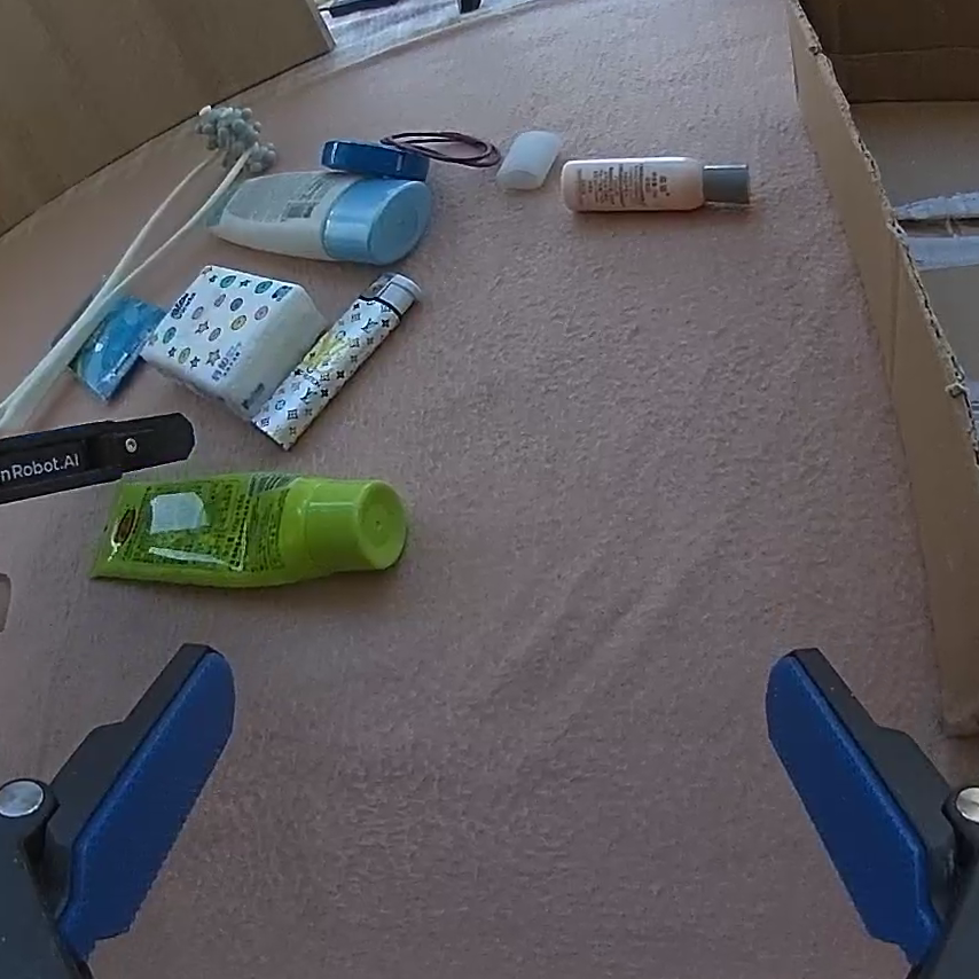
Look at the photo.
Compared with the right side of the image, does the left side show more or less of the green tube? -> more
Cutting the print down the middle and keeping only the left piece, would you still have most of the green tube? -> yes
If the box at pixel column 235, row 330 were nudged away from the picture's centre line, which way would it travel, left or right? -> left
